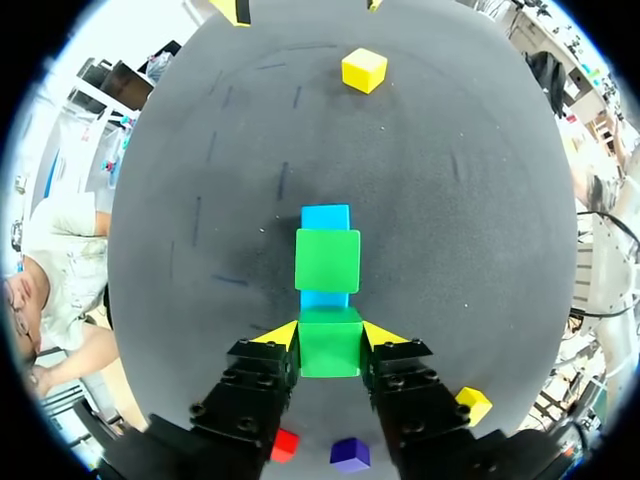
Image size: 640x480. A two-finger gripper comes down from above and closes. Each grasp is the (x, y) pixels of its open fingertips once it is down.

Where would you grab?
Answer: [[289, 258], [374, 260]]

